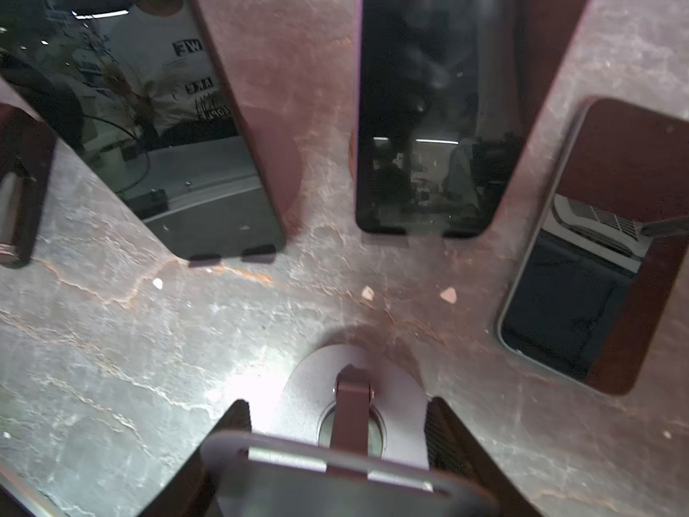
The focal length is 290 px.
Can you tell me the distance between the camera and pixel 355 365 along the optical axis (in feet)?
0.510

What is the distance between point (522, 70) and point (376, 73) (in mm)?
51

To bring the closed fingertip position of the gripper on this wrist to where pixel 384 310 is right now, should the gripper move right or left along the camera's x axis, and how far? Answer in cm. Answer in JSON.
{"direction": "right", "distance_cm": 2.9}

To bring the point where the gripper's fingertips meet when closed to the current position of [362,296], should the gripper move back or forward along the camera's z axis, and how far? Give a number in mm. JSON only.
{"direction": "forward", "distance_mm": 86}

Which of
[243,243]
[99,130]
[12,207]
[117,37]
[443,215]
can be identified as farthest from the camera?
[12,207]

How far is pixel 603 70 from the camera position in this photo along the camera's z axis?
181mm

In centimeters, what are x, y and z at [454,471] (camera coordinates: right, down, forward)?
(2.6, 4.8, 7.2)

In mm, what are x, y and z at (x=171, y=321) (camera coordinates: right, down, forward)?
(-117, 39, 192)

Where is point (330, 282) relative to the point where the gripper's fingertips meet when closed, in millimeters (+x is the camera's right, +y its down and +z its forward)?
(-4, -34, 89)

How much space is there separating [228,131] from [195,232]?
0.230 ft

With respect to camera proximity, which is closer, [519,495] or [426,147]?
[519,495]

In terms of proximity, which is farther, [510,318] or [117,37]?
[510,318]

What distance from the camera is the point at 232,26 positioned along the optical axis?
209mm

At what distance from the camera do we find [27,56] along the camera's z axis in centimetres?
8.5

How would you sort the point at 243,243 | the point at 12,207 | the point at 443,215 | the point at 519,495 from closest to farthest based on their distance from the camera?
the point at 519,495, the point at 443,215, the point at 243,243, the point at 12,207

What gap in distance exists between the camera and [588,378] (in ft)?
0.526

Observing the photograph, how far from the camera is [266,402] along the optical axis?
18.1cm

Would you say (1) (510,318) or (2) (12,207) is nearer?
(1) (510,318)

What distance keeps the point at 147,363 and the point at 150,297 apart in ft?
0.134

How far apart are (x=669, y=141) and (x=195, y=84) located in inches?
9.41

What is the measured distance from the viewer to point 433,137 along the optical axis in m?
0.121

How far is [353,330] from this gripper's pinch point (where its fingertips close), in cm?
8.6

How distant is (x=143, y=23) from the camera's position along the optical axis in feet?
0.264

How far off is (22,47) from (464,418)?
9.35 inches

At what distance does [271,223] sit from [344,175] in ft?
0.202

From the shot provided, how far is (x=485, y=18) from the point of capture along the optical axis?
0.304 feet

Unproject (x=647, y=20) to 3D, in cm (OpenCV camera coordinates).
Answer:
(18.5, -13.7, 18.1)
